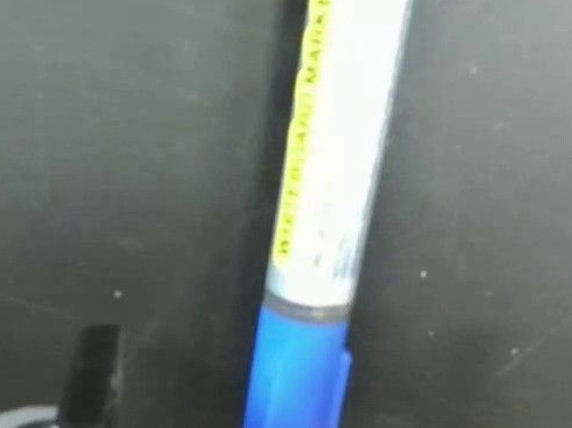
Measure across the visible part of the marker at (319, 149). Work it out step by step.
True span ≈ 1.8 cm
Endpoints: (286, 144), (381, 161)
Span in the image = √((381 - 286)² + (161 - 144)²) = 97 px
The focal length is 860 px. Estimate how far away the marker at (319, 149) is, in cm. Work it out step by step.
Distance = focal length × true span / span in the image = 860 × 1.8 / 97 = 16.0 cm
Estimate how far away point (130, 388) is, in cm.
18.7
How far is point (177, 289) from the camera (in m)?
0.181
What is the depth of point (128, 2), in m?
0.162
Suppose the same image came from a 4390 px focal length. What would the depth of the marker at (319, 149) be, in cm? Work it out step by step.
Distance = focal length × true span / span in the image = 4390 × 1.8 / 97 = 81.5 cm
